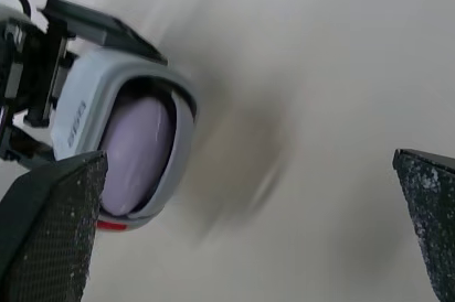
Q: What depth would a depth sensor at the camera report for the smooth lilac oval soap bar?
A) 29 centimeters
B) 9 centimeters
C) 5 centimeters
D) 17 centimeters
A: D)
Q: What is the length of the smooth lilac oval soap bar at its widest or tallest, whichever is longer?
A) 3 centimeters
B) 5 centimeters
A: B)
